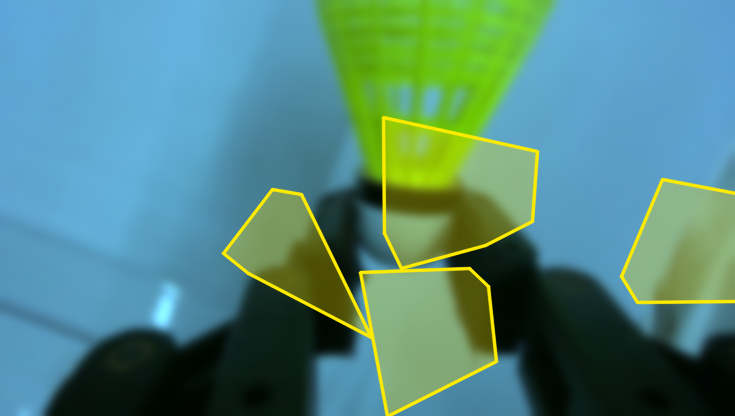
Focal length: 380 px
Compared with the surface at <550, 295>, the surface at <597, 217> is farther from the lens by 0.146 meters.
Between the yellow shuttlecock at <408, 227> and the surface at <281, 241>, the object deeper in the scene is the surface at <281, 241>.
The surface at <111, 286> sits 0.217 meters from the camera.
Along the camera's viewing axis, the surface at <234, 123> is 0.209 meters out.
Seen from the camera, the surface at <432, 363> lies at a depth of 0.221 meters.
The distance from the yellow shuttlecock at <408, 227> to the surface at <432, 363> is 0.160 meters.
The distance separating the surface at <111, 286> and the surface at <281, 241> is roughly 0.103 meters.
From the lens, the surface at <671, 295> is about 0.233 meters away.
